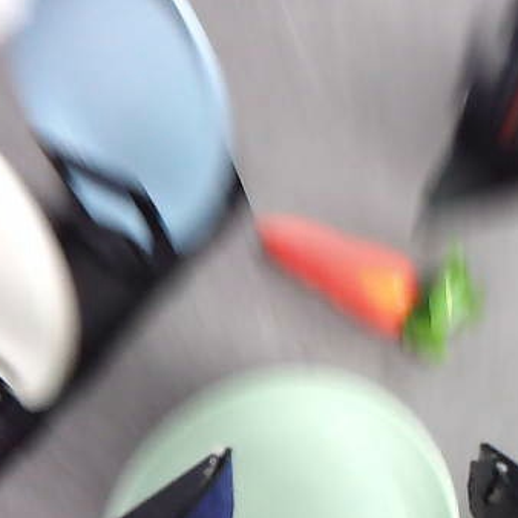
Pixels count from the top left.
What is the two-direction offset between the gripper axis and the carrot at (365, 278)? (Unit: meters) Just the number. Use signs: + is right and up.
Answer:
0.007, -0.056
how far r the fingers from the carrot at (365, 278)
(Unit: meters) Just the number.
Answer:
0.327
